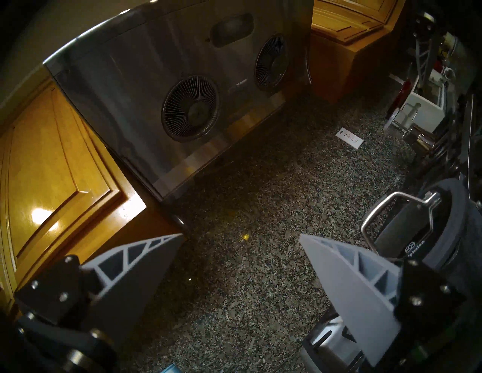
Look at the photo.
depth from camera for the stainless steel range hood Roughly 44.8 centimetres.
